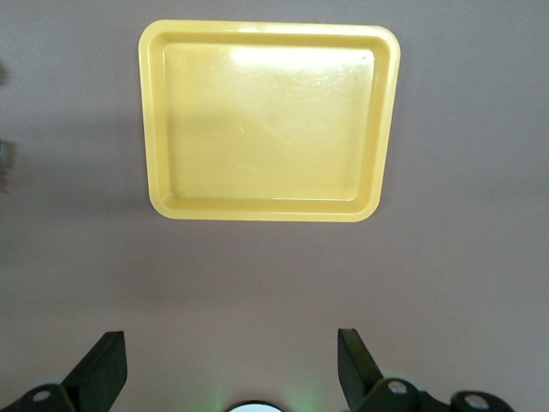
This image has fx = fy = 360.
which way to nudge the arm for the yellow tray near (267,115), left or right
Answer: right
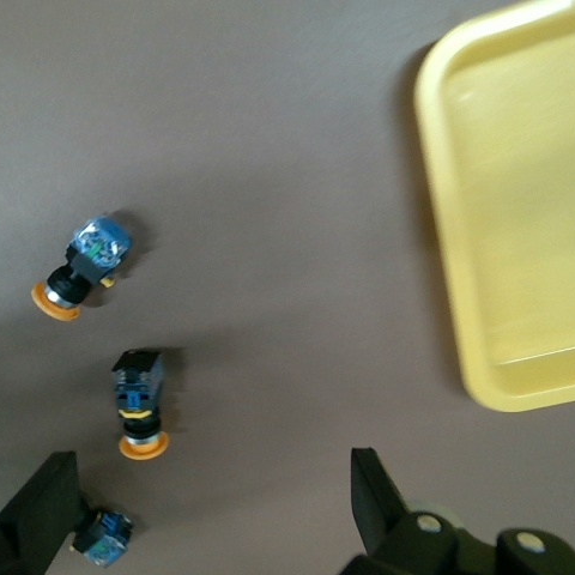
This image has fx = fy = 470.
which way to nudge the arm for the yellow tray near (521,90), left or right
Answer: right
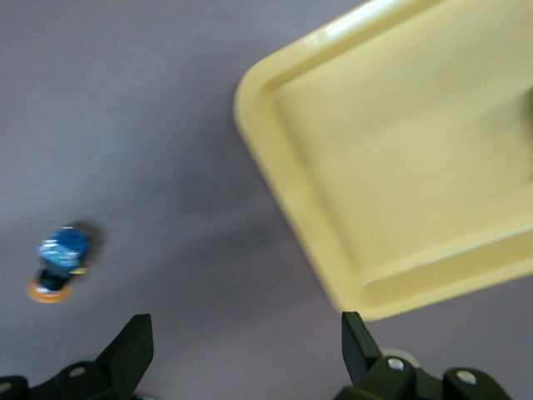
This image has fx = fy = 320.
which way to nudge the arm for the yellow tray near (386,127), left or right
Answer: right
